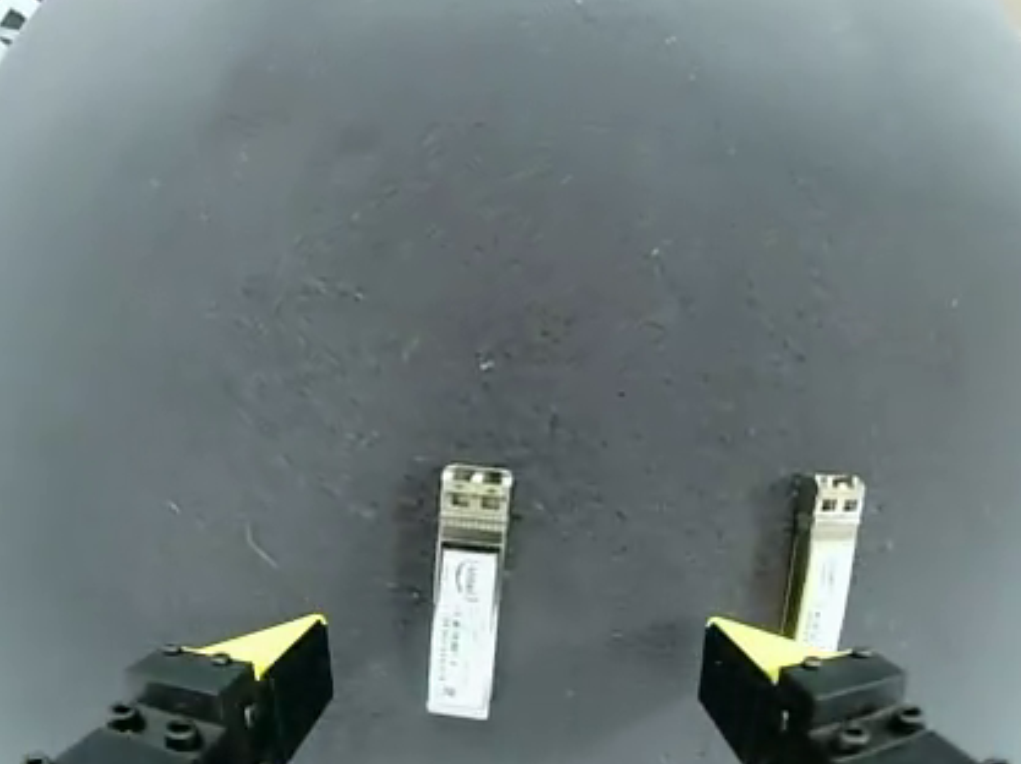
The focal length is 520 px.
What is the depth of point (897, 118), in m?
0.112
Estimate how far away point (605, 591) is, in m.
0.106
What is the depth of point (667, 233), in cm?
11.2
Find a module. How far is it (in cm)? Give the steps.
Location: (468, 623)
Edge pixels: (435, 589), (501, 595)
Span in the image = √((501 - 435)² + (595 - 589)²) = 66 px
Real span ≈ 1.4 cm
Depth = focal length · real span / span in the image = 520 · 1.4 / 66 = 11.0 cm
